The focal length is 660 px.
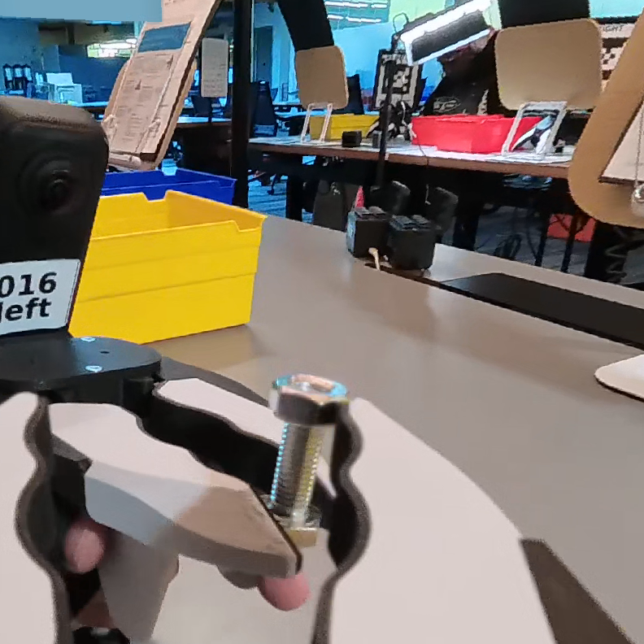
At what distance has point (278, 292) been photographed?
2.557 ft

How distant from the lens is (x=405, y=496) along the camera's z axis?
0.101 metres

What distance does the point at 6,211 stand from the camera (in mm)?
210

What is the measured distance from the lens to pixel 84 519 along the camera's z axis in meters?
0.165

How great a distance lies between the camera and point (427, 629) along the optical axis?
0.077 m

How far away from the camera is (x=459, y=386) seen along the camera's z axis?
53.6 centimetres

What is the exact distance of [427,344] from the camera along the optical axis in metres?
0.626

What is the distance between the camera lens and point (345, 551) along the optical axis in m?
0.102

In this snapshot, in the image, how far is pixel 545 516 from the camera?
36.8 cm

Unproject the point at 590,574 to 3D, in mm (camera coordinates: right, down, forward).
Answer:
(125, 123, 325)
